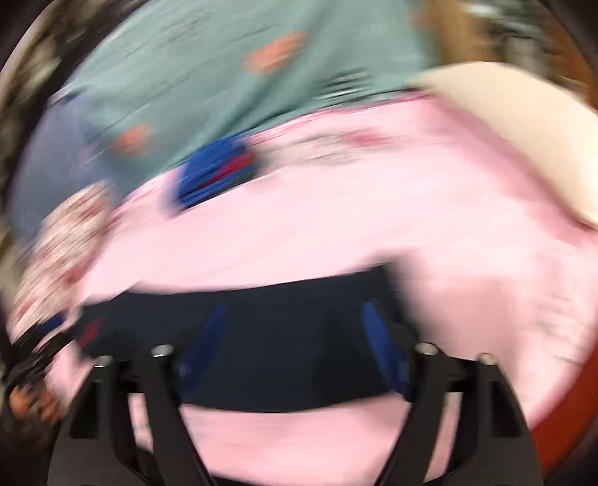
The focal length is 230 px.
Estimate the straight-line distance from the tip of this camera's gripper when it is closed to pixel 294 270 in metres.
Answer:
0.145

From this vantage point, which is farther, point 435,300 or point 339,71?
point 339,71

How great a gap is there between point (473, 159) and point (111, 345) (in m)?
0.735

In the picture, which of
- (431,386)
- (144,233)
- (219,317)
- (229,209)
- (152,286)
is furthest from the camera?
(144,233)

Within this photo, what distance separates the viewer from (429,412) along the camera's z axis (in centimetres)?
4.2

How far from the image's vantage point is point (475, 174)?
0.295 m

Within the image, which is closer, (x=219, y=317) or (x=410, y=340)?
(x=410, y=340)

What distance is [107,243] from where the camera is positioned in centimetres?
59.4

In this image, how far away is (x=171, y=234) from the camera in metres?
0.452

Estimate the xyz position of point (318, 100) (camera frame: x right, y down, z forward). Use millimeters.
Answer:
(70, -456, 628)

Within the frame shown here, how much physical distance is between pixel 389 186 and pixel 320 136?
0.874 ft

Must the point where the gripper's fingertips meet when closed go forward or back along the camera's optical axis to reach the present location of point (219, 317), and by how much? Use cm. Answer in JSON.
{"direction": "back", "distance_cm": 2.8}

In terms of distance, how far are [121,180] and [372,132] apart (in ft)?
3.018

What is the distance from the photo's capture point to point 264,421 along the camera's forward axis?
148 millimetres

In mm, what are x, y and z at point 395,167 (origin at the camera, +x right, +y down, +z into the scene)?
(178, -136, 369)

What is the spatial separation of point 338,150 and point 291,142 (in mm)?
143

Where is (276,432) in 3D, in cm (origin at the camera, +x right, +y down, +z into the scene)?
(-1.6, 15.2, 13.9)

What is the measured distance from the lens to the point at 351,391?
0.499 ft

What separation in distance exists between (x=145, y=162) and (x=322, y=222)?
0.788 m

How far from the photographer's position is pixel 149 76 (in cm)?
48.4

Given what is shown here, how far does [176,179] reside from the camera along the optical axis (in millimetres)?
484

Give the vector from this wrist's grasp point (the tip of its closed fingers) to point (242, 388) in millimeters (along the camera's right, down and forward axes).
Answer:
(-51, 96, 48)

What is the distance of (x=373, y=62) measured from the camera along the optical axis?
547mm

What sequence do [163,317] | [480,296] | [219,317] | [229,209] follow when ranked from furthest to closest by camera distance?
[229,209] > [163,317] > [480,296] > [219,317]

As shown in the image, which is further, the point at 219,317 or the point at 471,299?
the point at 471,299

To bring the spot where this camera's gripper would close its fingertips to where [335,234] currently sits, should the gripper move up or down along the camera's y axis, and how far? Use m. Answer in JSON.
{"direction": "up", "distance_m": 0.048}

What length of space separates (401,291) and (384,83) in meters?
0.703
